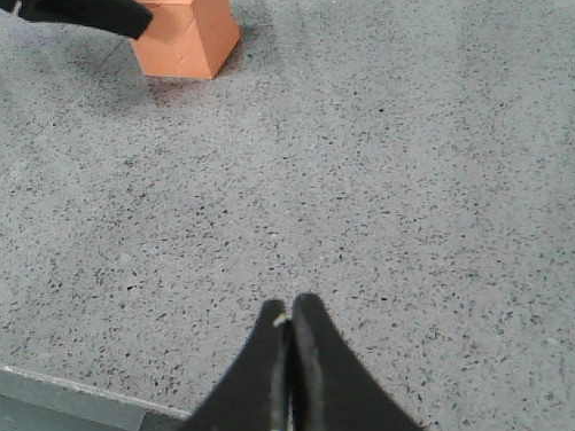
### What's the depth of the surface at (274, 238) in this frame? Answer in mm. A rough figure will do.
about 307 millimetres

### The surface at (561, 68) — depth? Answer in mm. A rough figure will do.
about 369 millimetres

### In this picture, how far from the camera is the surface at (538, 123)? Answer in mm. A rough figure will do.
about 337 millimetres

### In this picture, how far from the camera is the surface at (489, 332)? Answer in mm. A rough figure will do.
about 252 millimetres

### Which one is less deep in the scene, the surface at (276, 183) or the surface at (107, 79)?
the surface at (276, 183)

